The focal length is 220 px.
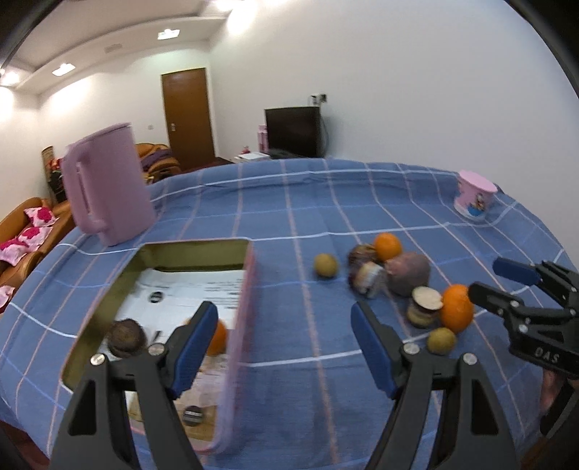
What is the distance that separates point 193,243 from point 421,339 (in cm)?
25.8

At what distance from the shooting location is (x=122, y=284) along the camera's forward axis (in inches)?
7.75

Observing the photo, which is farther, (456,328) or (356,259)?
(356,259)

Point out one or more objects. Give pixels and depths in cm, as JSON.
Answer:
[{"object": "tabletop", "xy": [362, 203], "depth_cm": 40.1}, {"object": "tin", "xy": [239, 307], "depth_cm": 15.6}]

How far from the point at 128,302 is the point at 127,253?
0.136 m

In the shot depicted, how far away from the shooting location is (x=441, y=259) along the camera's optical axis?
9.83 inches

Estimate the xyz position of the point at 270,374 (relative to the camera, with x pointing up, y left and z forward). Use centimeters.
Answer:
(-10.0, 1.0, 15.3)

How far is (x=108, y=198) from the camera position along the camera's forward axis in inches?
11.43

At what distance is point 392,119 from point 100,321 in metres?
1.489

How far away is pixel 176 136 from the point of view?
345.6 centimetres

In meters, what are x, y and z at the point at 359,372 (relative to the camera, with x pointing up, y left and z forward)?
(-0.099, -0.060, 0.148)

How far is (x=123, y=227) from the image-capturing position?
1.081ft

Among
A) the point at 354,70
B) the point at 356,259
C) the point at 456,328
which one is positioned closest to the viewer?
the point at 456,328

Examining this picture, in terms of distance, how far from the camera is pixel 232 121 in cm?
303.8

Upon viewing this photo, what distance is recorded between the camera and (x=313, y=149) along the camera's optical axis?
5.227 feet

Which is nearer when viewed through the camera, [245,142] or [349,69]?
[349,69]

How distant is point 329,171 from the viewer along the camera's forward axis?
42.7 centimetres

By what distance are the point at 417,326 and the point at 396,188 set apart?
335mm
